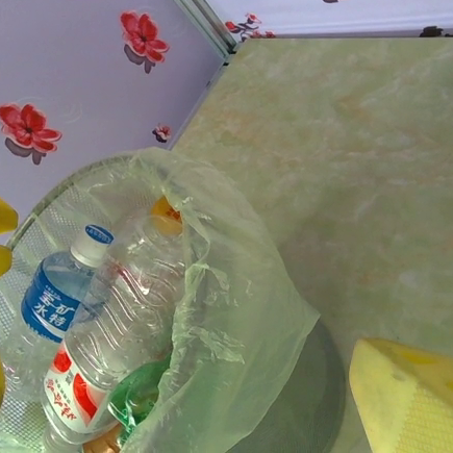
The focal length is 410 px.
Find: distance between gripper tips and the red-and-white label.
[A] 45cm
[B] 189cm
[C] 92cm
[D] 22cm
D
